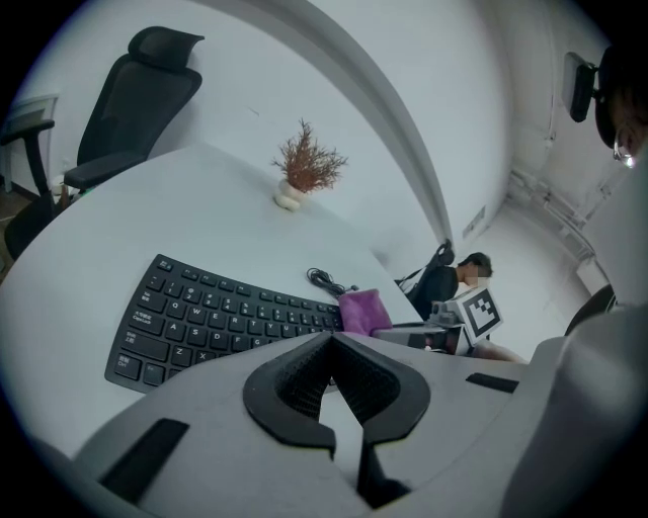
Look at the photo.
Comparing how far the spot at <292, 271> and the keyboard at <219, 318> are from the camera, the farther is the spot at <292, 271>.
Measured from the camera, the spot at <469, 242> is 231.2 cm away.
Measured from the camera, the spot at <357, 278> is 46.1 cm away.
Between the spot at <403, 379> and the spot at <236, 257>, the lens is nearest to the spot at <403, 379>.
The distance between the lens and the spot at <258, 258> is 24.5 cm.
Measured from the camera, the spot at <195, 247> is 17.1 cm away.
